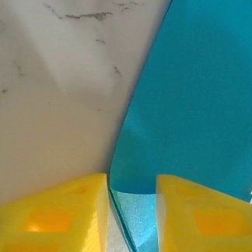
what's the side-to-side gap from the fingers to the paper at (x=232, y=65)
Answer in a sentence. Measured sideways from the fingers, the position of the paper at (x=232, y=65) is 3.7 centimetres right.
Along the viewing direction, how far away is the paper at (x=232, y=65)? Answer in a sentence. The paper at (x=232, y=65) has a depth from the camera of 11.6 centimetres.
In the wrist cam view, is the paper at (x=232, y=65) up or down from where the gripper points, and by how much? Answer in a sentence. In the gripper frame, the vertical correction needed to align with the paper at (x=232, y=65) is 2.5 centimetres up.
